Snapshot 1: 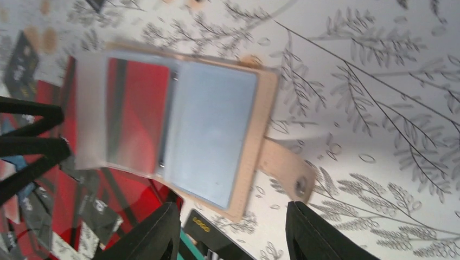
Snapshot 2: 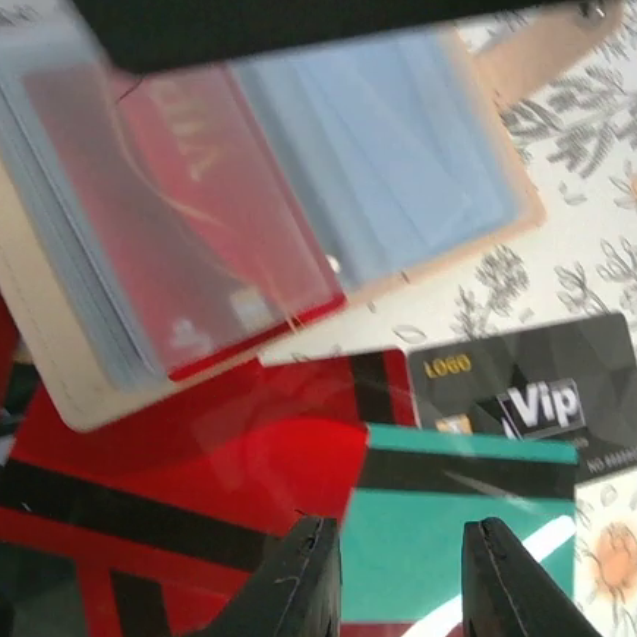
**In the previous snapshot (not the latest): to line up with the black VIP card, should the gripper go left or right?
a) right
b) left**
b) left

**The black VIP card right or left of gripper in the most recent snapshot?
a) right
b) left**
a) right

